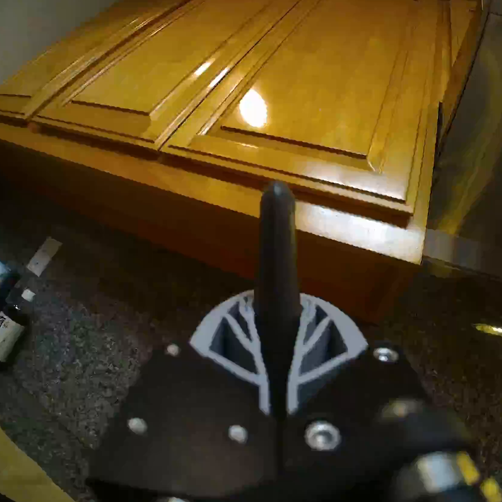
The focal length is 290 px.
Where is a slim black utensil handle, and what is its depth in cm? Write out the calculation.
Location: (276, 296)
Opposite edges: (254, 301), (299, 299)
Apparent size = √((299 − 254)² + (301 − 299)²) = 45 px
Real size ≈ 1.6 cm
Distance from the camera = focal length × real size / apparent size = 290 × 1.6 / 45 = 10.3 cm
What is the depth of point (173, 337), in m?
0.60
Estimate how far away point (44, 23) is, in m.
0.86
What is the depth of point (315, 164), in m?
0.43
